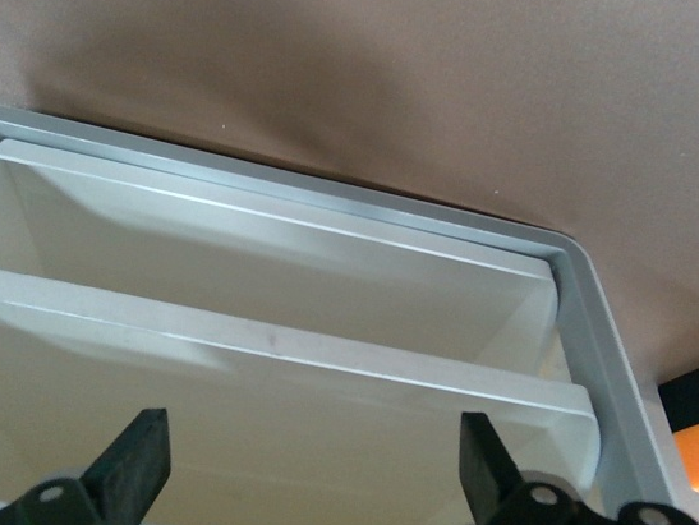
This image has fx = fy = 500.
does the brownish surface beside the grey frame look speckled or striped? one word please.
speckled
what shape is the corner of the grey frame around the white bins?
the corner of the grey frame is rounded.
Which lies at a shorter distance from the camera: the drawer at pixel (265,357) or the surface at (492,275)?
the drawer at pixel (265,357)
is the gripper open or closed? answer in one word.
open
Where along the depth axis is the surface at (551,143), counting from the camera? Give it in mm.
202 millimeters
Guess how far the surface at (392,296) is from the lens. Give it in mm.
248 millimeters
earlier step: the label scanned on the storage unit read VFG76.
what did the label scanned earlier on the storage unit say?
the label scanned earlier read VFG76.
